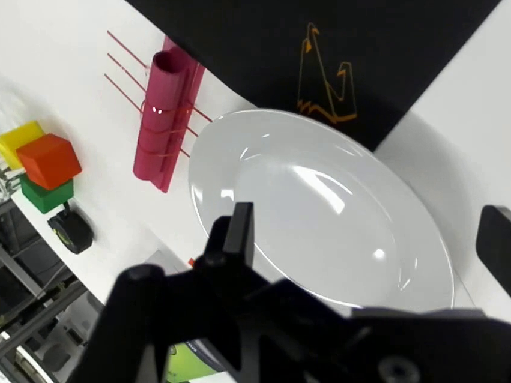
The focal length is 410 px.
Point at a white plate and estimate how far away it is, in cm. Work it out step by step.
Location: (349, 238)
Edge pixels: (191, 155), (452, 271)
Apparent span = sqrt((452 - 191)**2 + (271 - 155)**2) = 286 px
Physical span ~ 22.4 cm
Distance = focal length * physical span / apparent span = 410 * 22.4 / 286 = 32.1 cm
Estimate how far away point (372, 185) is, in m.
0.287
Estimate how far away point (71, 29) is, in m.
0.406
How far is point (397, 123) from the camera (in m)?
0.255
